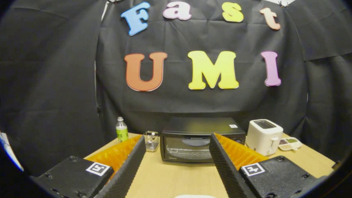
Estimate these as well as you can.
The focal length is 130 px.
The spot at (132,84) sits 91.1 cm from the camera.
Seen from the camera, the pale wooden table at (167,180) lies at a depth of 41.8 cm.
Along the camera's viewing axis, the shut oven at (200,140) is 45.9 cm out.
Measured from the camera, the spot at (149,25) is 89.7 cm away.
